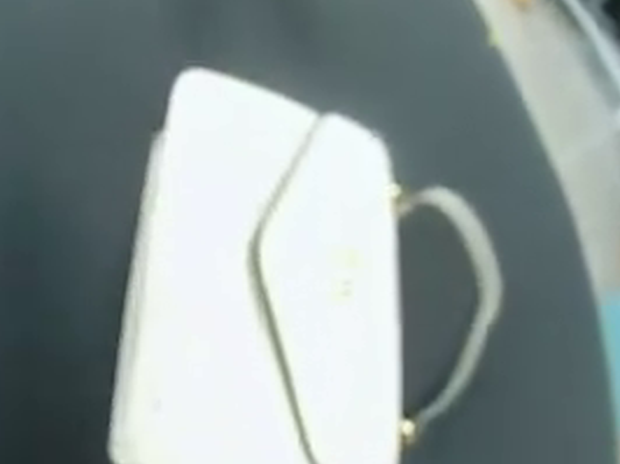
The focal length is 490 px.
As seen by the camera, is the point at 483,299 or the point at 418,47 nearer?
the point at 483,299

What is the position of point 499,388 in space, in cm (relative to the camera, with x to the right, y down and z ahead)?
(13.9, 10.3, 32.5)

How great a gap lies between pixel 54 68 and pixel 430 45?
34.6cm

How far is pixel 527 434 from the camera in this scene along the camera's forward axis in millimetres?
321

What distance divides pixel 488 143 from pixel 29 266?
1.264 feet

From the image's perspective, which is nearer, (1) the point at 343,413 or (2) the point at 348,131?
(1) the point at 343,413

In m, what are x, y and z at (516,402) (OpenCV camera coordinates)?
(0.156, 0.114, 0.327)

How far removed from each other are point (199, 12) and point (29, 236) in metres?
0.227

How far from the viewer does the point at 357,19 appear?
438 millimetres

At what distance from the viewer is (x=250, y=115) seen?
0.809ft

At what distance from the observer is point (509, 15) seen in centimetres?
244.5

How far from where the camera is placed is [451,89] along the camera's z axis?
0.447 m

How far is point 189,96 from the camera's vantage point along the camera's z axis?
0.236 m

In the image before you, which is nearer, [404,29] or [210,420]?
[210,420]

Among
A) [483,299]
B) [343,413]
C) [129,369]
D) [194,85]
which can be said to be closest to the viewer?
[129,369]

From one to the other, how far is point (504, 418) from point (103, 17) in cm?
40.7

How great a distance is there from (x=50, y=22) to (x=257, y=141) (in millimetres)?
204

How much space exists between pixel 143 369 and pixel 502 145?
0.389 metres

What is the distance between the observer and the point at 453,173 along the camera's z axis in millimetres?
393

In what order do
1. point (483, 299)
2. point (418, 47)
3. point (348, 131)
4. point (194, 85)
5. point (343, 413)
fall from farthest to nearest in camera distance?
1. point (418, 47)
2. point (483, 299)
3. point (348, 131)
4. point (194, 85)
5. point (343, 413)

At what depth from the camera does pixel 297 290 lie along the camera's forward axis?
216mm

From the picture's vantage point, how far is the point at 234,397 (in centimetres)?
18.9

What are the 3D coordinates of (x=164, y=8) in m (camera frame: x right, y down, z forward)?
(-0.102, -0.181, 0.352)
